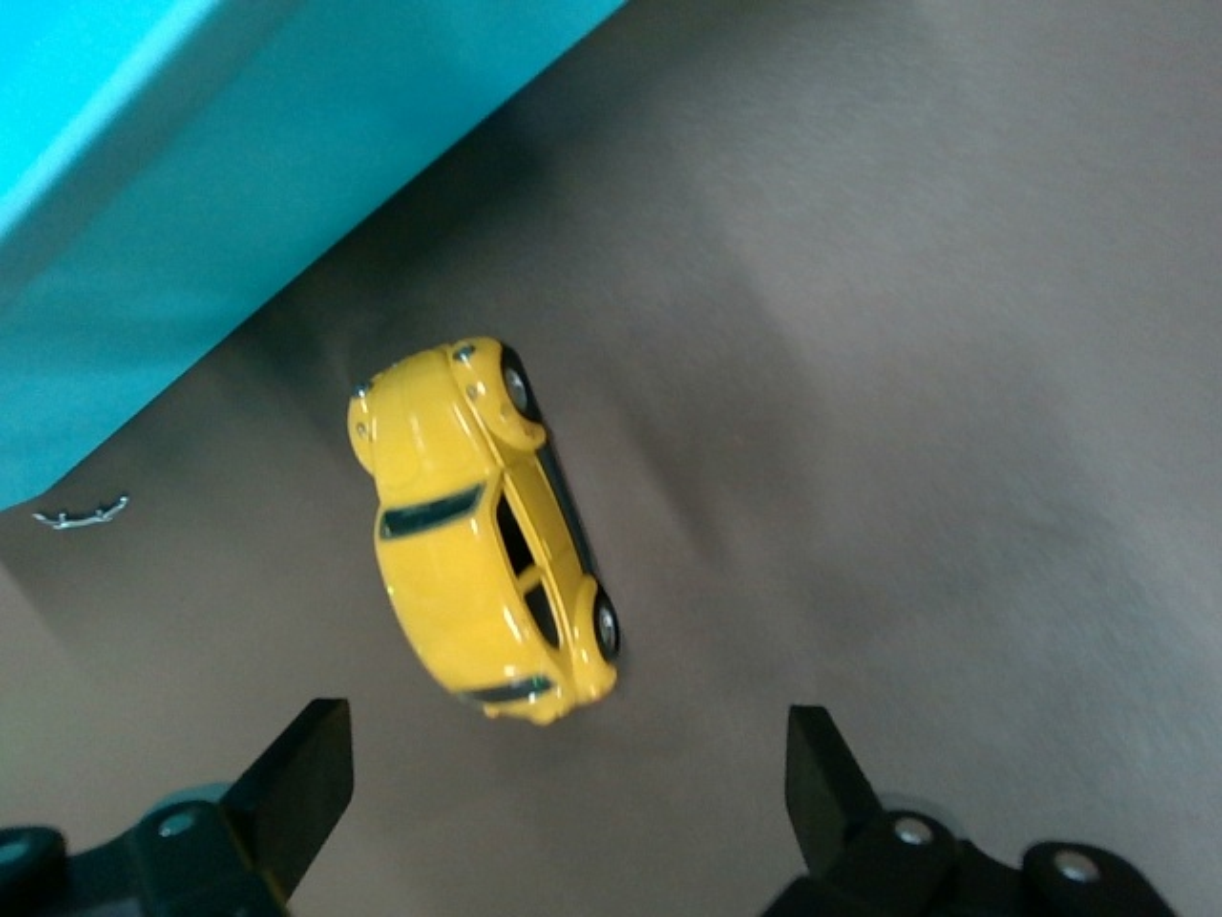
Determine whether the car is narrower than 100 millimetres.
yep
What would a ruler say the car is, lengthwise in mm?
100
